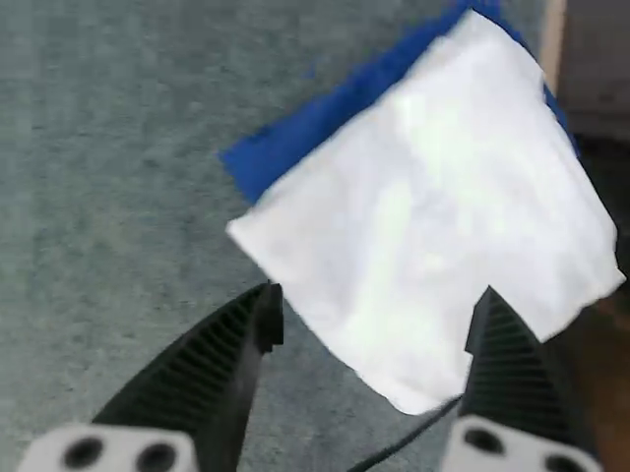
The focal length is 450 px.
Q1. How far does the camera sit from the folded white cloth shirt seen at (423,246)? Answer in cm.
A1. roughly 25 centimeters

Q2. What's the z-distance of the surface at (419,137) from the camera? Answer in cm.
A2. roughly 24 centimeters

Q3. How far away does the surface at (112,443) sit from the point where this was shot? Answer in cm.
A3. roughly 7 centimeters

Q4. Say whether the surface at (482,221) is located less than 45 centimeters from the camera that shot this.
A4. yep

Q5. If I'm looking through this camera, how far away is the surface at (60,388)? Answer in cm.
A5. roughly 31 centimeters

Q6. Camera-to-surface at (235,160) range? Answer in cm.
A6. roughly 28 centimeters

Q7. Could you estimate how far the surface at (56,384) is from the camera? Answer in cm.
A7. roughly 31 centimeters

